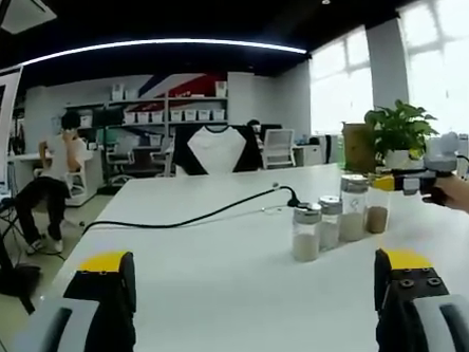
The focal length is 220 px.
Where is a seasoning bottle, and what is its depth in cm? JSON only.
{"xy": [308, 214], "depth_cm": 32.2}
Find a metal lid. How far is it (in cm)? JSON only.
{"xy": [356, 184], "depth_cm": 36.8}
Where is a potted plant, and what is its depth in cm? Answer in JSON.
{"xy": [402, 127], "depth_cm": 86.3}
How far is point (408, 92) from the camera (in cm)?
222.6
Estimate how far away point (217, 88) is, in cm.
509.9
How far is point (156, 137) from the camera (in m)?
4.684
